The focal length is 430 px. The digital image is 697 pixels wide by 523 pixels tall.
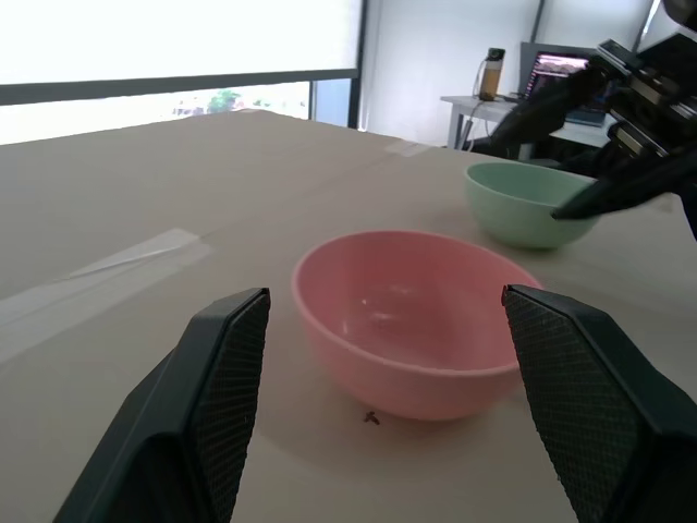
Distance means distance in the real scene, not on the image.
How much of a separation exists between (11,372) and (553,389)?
0.282m

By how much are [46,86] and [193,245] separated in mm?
721

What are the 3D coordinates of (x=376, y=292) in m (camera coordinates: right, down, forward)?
(0.019, 0.020, 0.292)

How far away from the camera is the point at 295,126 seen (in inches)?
32.91

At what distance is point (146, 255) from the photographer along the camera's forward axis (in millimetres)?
359

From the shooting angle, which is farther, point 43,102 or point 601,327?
point 43,102

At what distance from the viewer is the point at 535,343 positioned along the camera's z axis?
3.50 inches

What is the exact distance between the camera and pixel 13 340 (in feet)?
0.855

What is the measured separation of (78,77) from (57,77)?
0.139ft

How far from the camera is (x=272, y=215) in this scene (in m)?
0.447

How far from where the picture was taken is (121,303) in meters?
0.302

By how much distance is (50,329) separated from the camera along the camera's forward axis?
27.2cm

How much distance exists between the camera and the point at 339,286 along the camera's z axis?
279 mm

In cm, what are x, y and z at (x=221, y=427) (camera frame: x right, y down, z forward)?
(-2.0, 2.6, 6.8)

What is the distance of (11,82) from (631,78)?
0.992 meters

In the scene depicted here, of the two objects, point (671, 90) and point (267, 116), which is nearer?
point (671, 90)

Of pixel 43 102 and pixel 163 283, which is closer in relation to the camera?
pixel 163 283

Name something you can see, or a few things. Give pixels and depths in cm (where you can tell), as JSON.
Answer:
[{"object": "pink bowl", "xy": [411, 317], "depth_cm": 28.5}, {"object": "monitor", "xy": [557, 67]}, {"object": "green bowl", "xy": [523, 201]}]
